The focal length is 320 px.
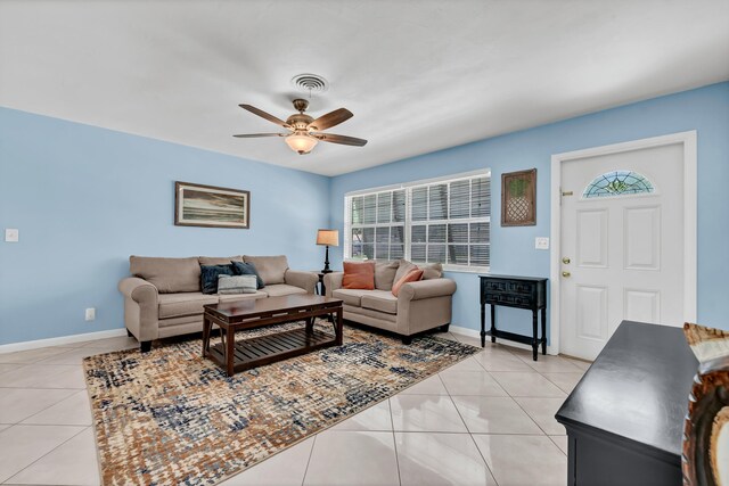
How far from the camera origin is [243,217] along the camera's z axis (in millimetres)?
4941

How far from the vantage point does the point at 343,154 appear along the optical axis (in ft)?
15.1

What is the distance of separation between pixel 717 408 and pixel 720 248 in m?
3.05

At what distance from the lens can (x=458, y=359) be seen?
317cm

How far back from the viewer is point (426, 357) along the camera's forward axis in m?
3.18

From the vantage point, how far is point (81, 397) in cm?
230

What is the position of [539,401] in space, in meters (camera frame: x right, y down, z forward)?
(1.27, 1.15, 2.35)

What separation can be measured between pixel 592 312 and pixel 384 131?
2843mm

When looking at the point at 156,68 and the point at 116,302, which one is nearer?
the point at 156,68

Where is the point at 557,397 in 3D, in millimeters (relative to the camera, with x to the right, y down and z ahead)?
(1433, 1150, 2398)

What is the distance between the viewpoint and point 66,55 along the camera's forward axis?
226 cm

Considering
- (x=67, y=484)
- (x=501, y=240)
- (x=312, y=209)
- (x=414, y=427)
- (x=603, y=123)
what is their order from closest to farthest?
(x=67, y=484), (x=414, y=427), (x=603, y=123), (x=501, y=240), (x=312, y=209)

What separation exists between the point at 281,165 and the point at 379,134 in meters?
2.21

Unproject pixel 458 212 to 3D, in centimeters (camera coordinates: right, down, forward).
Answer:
(125, -41, 429)

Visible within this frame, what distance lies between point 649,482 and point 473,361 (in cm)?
265

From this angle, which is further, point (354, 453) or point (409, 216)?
point (409, 216)

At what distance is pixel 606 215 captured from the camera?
10.1ft

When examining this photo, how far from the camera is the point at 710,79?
247 centimetres

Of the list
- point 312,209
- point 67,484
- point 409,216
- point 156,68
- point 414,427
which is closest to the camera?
point 67,484

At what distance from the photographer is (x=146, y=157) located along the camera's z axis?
404 centimetres

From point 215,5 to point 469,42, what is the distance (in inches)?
59.7

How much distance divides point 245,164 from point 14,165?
2.44m

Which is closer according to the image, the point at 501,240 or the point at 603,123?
the point at 603,123
